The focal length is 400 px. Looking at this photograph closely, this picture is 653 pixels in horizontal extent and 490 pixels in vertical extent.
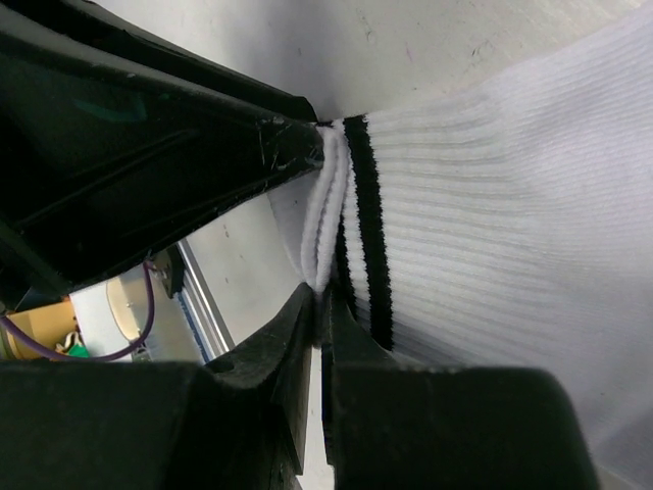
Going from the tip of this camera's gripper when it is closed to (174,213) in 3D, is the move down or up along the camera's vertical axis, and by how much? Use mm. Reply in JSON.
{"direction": "up", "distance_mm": 27}

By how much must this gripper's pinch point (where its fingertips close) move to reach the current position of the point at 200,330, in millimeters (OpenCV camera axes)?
(-114, 59, 206)

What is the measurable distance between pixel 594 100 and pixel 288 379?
7.2cm

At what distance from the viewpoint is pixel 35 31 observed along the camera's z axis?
3.55 inches

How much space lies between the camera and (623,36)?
0.207ft

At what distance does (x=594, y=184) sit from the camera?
0.07 metres

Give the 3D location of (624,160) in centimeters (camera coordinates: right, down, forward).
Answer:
(4.8, -1.4, 6.6)

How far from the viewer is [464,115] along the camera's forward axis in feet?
0.29

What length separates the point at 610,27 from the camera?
0.211 ft

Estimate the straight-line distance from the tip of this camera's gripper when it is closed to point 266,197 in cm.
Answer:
5.9

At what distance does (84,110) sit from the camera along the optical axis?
9.4 cm

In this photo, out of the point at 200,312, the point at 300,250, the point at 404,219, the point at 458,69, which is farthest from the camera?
the point at 200,312

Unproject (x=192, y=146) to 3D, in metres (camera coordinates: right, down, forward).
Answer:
(-0.037, -0.025, 0.104)

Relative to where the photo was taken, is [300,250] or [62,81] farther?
[300,250]

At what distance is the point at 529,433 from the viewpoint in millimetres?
31

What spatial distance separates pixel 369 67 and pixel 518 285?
0.225ft

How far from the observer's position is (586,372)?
0.08 meters

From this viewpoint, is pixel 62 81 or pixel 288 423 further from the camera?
pixel 62 81

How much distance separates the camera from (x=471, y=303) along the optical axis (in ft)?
0.32

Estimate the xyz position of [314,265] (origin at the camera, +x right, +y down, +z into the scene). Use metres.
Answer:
(-0.007, 0.008, 0.140)

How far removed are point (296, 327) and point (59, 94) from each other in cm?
7.7

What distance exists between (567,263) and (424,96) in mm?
50

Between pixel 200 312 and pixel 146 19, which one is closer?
pixel 146 19

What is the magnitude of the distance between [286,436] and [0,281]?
3.49 inches

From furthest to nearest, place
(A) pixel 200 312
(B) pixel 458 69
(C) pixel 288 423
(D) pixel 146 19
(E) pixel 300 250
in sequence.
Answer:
1. (A) pixel 200 312
2. (D) pixel 146 19
3. (E) pixel 300 250
4. (B) pixel 458 69
5. (C) pixel 288 423

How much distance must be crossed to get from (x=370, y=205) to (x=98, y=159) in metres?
0.07

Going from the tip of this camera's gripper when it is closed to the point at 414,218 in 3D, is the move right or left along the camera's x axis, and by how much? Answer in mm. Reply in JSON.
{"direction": "right", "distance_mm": 26}
